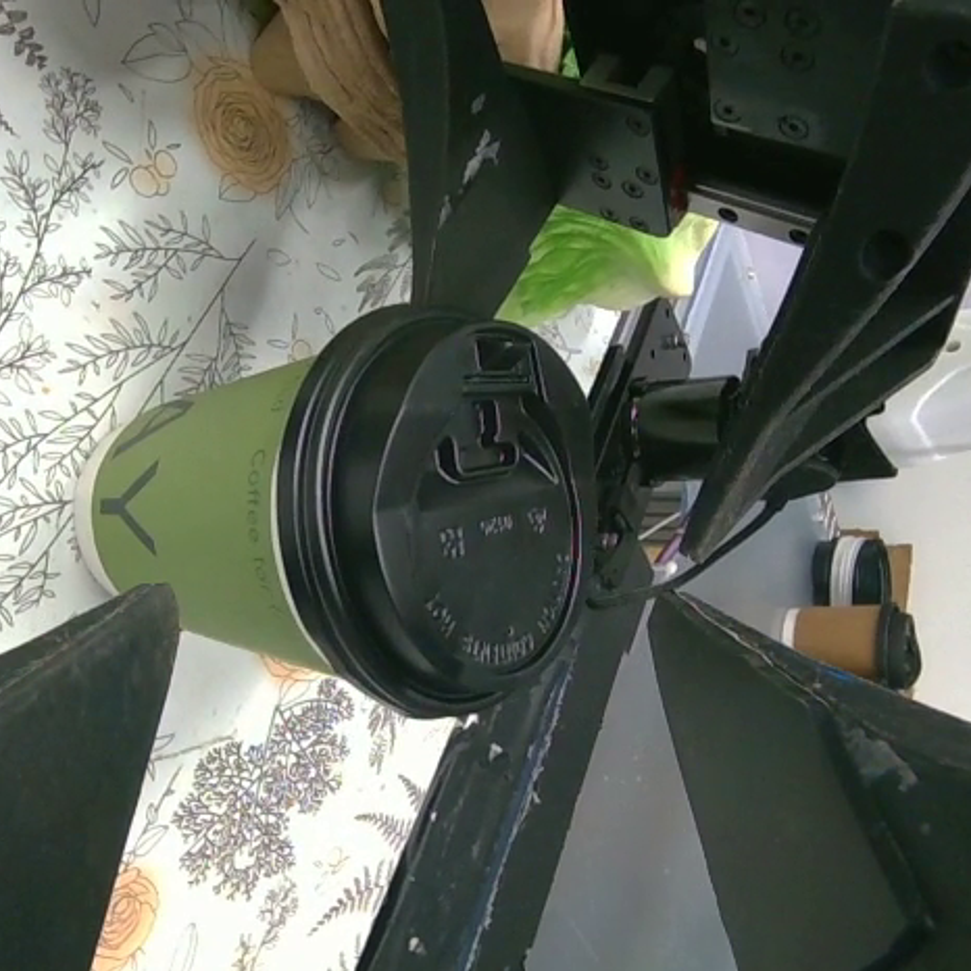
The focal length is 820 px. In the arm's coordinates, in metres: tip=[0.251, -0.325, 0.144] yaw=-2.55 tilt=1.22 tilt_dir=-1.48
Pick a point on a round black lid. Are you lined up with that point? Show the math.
Round black lid: at (434, 459)
Going straight down, the gripper lands at: (397, 605)
Error right in the picture: about 0.007 m
Error up in the picture: about 0.028 m
Picture right, in the arm's axes = (cos(yaw), sin(yaw)) = (cos(-2.55), sin(-2.55)) = (-0.830, -0.558)
Picture up, in the arm's axes = (-sin(yaw), cos(yaw)) = (0.558, -0.830)
Move = error right * picture right + error up * picture up = 0.007 * (-0.830, -0.558) + 0.028 * (0.558, -0.830) = (0.010, -0.027) m
Target = tip + move = (0.251, -0.325) + (0.010, -0.027) = (0.261, -0.352) m
Length of the move = sqrt(0.010^2 + (-0.027)^2) = 0.029 m
Lined up (within 0.02 m)? 0.029 >= 0.02, so no
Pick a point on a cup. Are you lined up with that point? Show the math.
Cup: at (365, 511)
Going straight down, the gripper lands at: (397, 605)
Error right in the picture: about -0.010 m
Error up in the picture: about 0.018 m
Picture right, in the arm's axes = (cos(yaw), sin(yaw)) = (cos(-2.55), sin(-2.55)) = (-0.830, -0.558)
Picture up, in the arm's axes = (-sin(yaw), cos(yaw)) = (0.558, -0.830)
Move = error right * picture right + error up * picture up = -0.010 * (-0.830, -0.558) + 0.018 * (0.558, -0.830) = (0.018, -0.009) m
Target = tip + move = (0.251, -0.325) + (0.018, -0.009) = (0.269, -0.334) m
Length of the move = sqrt(0.018^2 + (-0.009)^2) = 0.02012 m
Lined up (within 0.02 m)? 0.02012 >= 0.02, so no
